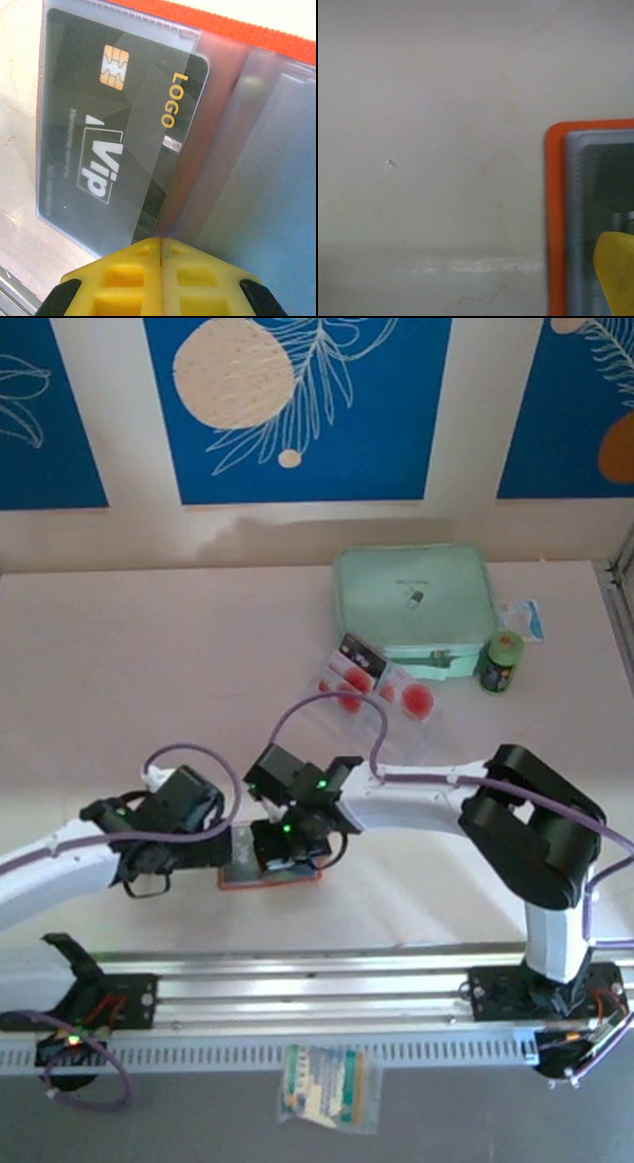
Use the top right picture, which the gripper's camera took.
[request] What forward distance along the gripper's pointing direction separates the fingertips from the dark card at (632, 184)?
a. 2.9 centimetres b. 1.8 centimetres
[reply] a
[request] In the photo, does the dark card at (632, 184) appear to the left of the hand?
a. No b. Yes
[reply] a
